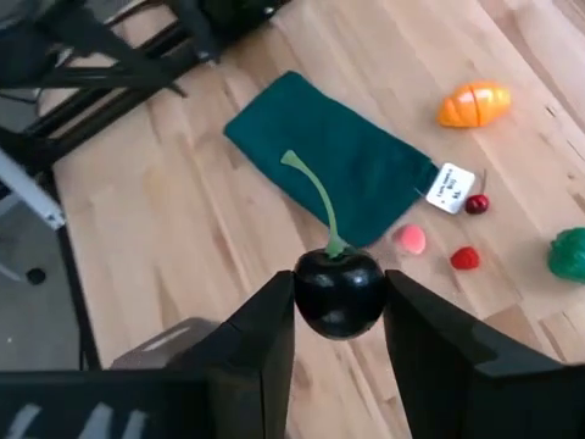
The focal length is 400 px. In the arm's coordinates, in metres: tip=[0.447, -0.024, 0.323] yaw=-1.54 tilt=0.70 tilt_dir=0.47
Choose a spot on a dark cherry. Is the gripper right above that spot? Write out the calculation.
Dark cherry: pixel (338, 293)
Going straight down, the gripper lands at: (344, 287)
Error right in the image ≈ 0.002 m
Error up in the image ≈ -0.003 m
Image right, in the arm's axes = (cos(yaw), sin(yaw)) = (cos(-1.54), sin(-1.54)) = (0.031, -1.000)
Image up, in the arm's axes = (-sin(yaw), cos(yaw)) = (1.000, 0.031)
Move = error right × image right + error up × image up = 0.002 × (0.031, -1.000) + (-0.003) × (1.000, 0.031) = (-0.003, -0.002) m
Target = tip + move = (0.447, -0.024) + (-0.003, -0.002) = (0.444, -0.026) m
Distance to move = √((-0.003)² + (-0.002)²) = 0.004 m
Lined up (within 0.02 m)? 0.004 < 0.02, so yes
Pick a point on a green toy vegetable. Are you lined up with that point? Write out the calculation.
Green toy vegetable: pixel (581, 255)
Going straight down, the gripper lands at: (344, 287)
Error right in the image ≈ 0.137 m
Error up in the image ≈ 0.049 m
Image right, in the arm's axes = (cos(yaw), sin(yaw)) = (cos(-1.54), sin(-1.54)) = (0.031, -1.000)
Image up, in the arm's axes = (-sin(yaw), cos(yaw)) = (1.000, 0.031)
Move = error right × image right + error up × image up = 0.137 × (0.031, -1.000) + 0.049 × (1.000, 0.031) = (0.053, -0.135) m
Target = tip + move = (0.447, -0.024) + (0.053, -0.135) = (0.500, -0.159) m
Distance to move = √(0.053² + (-0.135)²) = 0.145 m
Lined up (within 0.02 m)? 0.145 ≥ 0.02, so no
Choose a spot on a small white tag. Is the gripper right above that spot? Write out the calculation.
Small white tag: pixel (450, 187)
Going straight down, the gripper lands at: (344, 287)
Error right in the image ≈ 0.036 m
Error up in the image ≈ 0.134 m
Image right, in the arm's axes = (cos(yaw), sin(yaw)) = (cos(-1.54), sin(-1.54)) = (0.031, -1.000)
Image up, in the arm's axes = (-sin(yaw), cos(yaw)) = (1.000, 0.031)
Move = error right × image right + error up × image up = 0.036 × (0.031, -1.000) + 0.134 × (1.000, 0.031) = (0.135, -0.032) m
Target = tip + move = (0.447, -0.024) + (0.135, -0.032) = (0.582, -0.056) m
Distance to move = √(0.135² + (-0.032)²) = 0.139 m
Lined up (within 0.02 m)? 0.139 ≥ 0.02, so no
